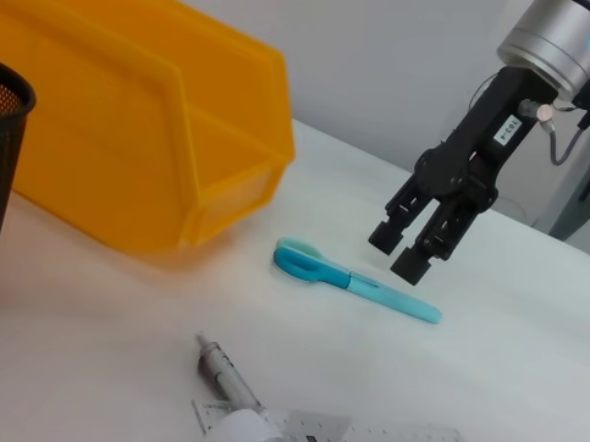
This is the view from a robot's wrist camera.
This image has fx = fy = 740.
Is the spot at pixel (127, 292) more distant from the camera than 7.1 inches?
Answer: Yes
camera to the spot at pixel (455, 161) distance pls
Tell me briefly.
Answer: Roughly 18.2 inches.
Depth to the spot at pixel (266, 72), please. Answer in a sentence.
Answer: The depth is 19.1 inches.
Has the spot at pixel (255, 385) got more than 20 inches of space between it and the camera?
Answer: No
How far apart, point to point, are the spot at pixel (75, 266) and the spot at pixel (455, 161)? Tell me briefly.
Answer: Somewhere around 9.2 inches.
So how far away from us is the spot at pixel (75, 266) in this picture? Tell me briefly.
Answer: Estimated at 15.8 inches.
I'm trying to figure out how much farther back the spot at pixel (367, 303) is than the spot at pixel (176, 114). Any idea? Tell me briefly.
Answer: By about 4.6 inches.
